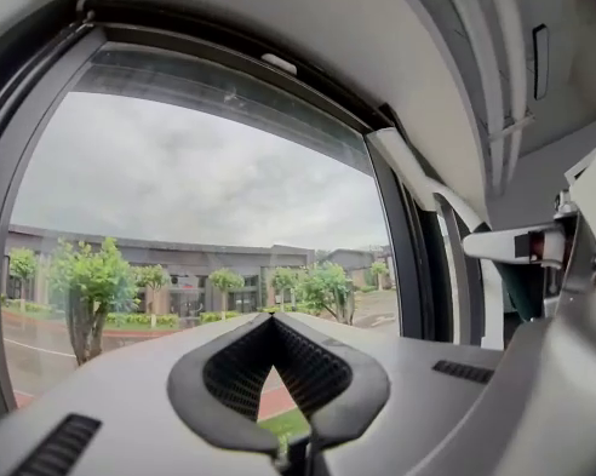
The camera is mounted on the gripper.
Input: What is the depth value of the point at (368, 177)? Use a full sentence.
Output: From the viewpoint of this photo, the point at (368, 177) is 0.540 m away.
Input: between the point at (353, 99) and the point at (230, 152) which is further from camera
Use a full sentence.
Output: Given the point at (353, 99) and the point at (230, 152), the farther one from the lens is the point at (353, 99).
Input: Is the point at (257, 95) nearer the camera than the point at (107, 143), or is it the reverse? Use a full sentence.
Output: Checking the point at (257, 95) against the point at (107, 143), the one with less depth is the point at (107, 143).
Input: Please tell me the depth of the point at (159, 259) as seen from the camera. Use a full sentence.
Output: The camera is separated from the point at (159, 259) by 0.218 m.
